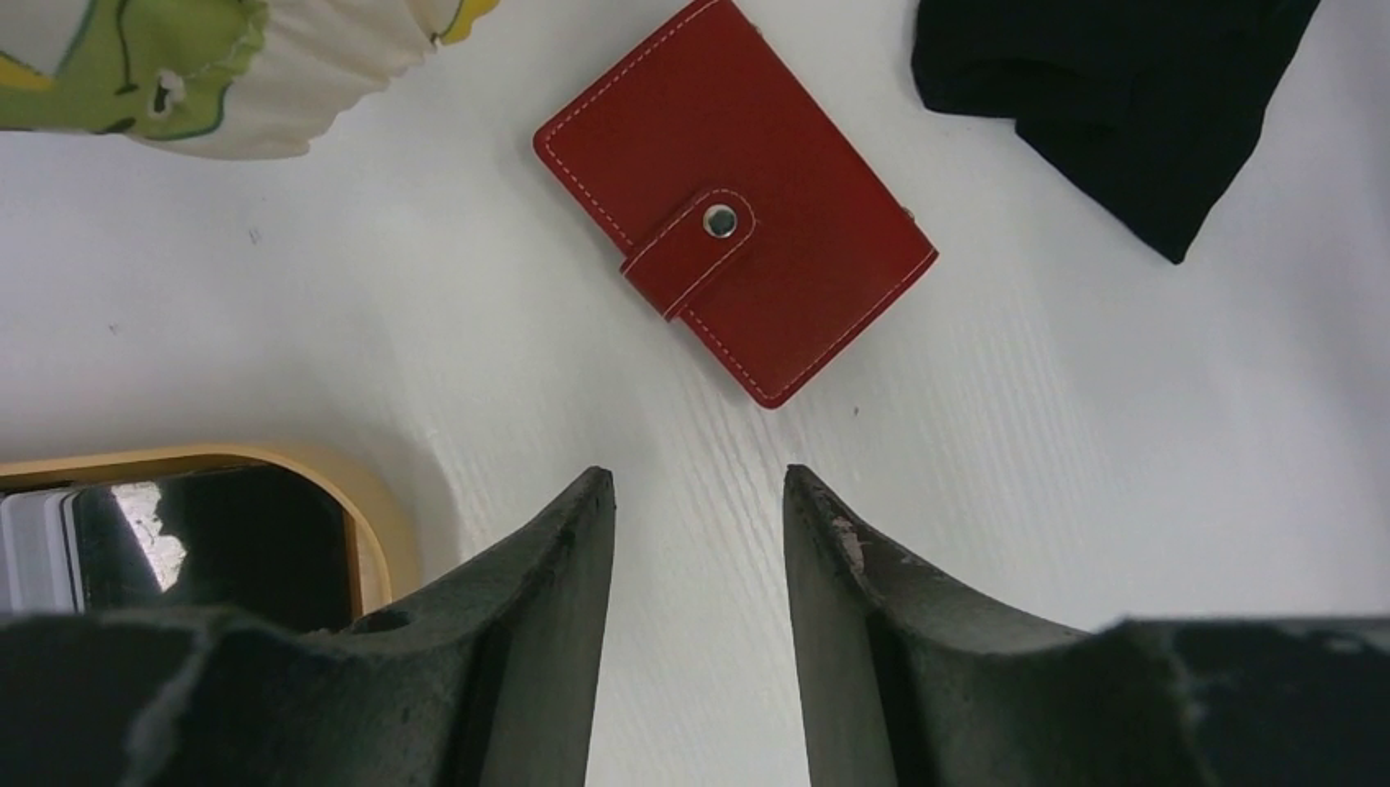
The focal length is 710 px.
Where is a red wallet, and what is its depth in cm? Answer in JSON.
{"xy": [764, 233], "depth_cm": 20.5}
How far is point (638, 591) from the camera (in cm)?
21.8
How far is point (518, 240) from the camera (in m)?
0.211
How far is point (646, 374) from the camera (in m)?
0.219
